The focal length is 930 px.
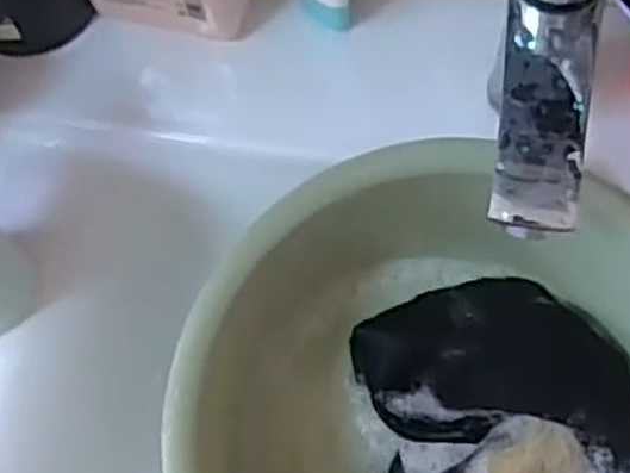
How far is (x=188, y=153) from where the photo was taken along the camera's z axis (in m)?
0.573

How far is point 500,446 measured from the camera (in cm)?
54.6

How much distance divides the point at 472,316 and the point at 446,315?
1.6 cm

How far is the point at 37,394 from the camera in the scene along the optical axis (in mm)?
523

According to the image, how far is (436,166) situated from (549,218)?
10.7cm

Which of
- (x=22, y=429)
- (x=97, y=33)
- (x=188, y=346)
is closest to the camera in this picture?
(x=188, y=346)

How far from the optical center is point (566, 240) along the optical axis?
56.7 cm

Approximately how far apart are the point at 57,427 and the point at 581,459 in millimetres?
307

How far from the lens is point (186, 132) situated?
0.573 metres

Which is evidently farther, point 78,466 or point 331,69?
point 331,69

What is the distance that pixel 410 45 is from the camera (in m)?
0.587

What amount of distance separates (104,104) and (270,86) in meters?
0.099

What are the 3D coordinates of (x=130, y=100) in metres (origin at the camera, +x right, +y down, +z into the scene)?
(-0.107, -0.078, 0.563)

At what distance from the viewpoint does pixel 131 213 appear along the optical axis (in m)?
0.557

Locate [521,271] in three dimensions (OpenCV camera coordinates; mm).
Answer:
(133, 22, 591)

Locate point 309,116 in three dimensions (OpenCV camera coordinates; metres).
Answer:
(-0.003, -0.074, 0.590)

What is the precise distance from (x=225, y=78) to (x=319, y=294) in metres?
0.143

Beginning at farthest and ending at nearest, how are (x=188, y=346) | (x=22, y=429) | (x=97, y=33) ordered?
1. (x=97, y=33)
2. (x=22, y=429)
3. (x=188, y=346)

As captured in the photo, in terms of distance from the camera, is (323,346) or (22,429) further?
(323,346)

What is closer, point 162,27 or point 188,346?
point 188,346

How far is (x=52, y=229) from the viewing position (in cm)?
53.9

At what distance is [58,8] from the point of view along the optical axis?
21.71 inches

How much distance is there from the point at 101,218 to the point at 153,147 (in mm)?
53
